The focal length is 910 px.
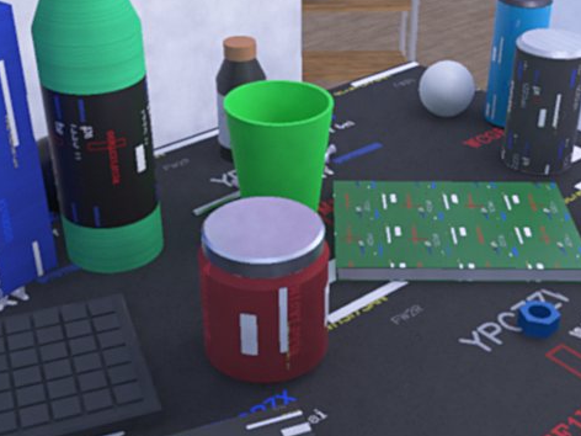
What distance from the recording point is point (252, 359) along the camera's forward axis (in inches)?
23.16

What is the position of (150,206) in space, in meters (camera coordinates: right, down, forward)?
(-0.108, -0.009, 0.712)

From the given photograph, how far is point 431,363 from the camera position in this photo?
0.62 meters

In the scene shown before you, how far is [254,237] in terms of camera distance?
0.57m

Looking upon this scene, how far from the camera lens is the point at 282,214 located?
59.7 centimetres

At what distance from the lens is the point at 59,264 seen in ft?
2.39

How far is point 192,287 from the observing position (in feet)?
2.30

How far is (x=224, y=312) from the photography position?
577 mm

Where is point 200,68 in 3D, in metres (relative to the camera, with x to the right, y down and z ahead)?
(-0.115, -0.190, 1.172)

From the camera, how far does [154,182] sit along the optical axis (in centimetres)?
71.3

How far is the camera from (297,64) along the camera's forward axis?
127.7 centimetres
